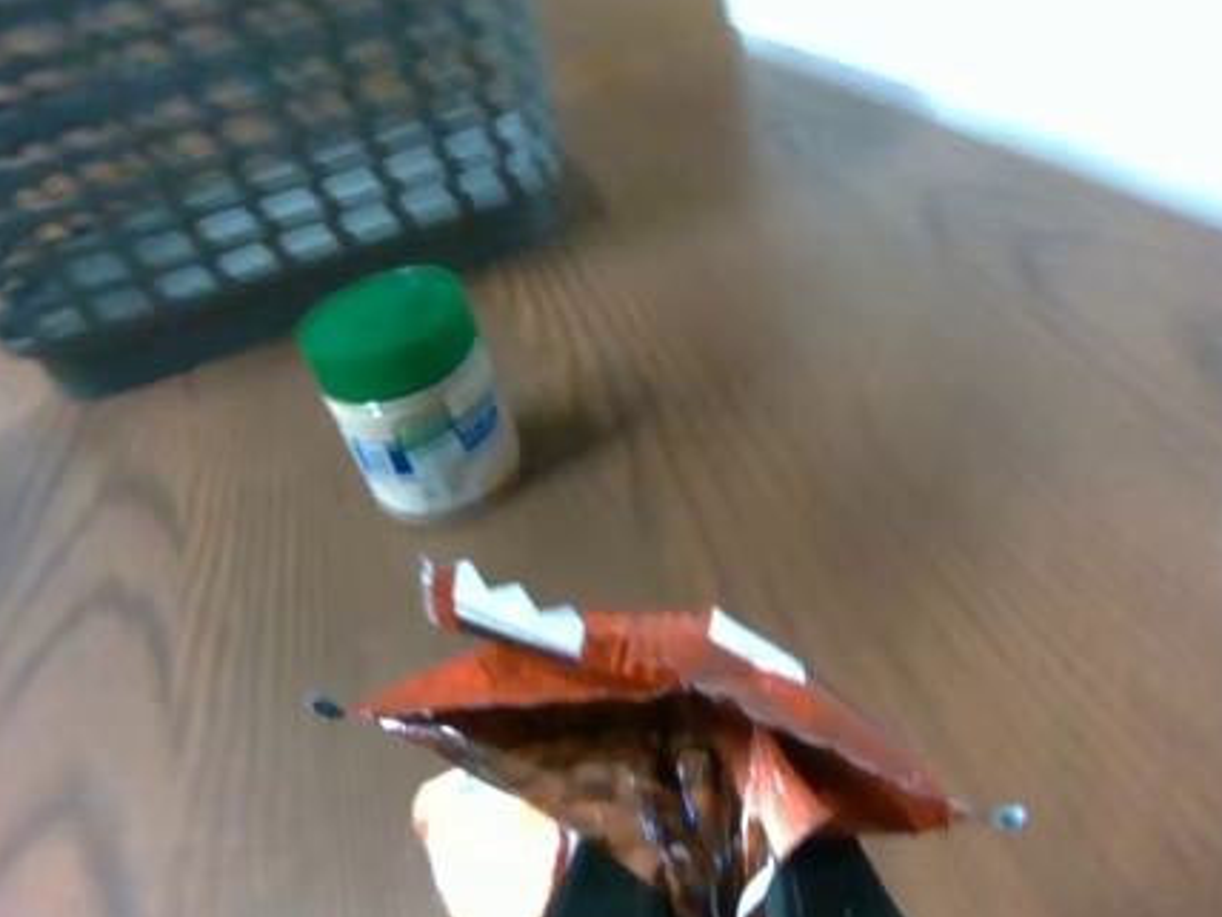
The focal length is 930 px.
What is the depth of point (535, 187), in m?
0.56
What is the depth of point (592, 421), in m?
0.42
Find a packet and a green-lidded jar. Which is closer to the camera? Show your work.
Packet: pixel (649, 724), depth ~ 8.2 cm
Green-lidded jar: pixel (389, 338), depth ~ 34.0 cm
Comparison: 8.2 < 34.0
Answer: packet
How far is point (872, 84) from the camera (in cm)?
71.8
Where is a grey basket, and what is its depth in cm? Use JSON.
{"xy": [161, 147], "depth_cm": 47.0}
